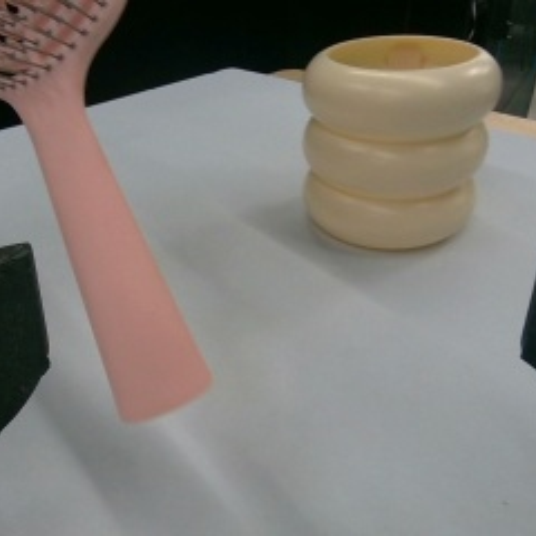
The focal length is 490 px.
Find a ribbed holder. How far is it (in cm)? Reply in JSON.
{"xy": [400, 139], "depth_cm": 23.9}
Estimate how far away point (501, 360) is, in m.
0.209
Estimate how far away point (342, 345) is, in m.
0.223
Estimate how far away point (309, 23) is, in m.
1.060
